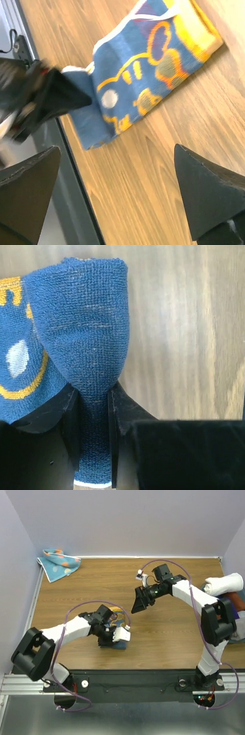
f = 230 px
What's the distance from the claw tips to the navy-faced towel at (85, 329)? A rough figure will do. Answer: about 46 mm
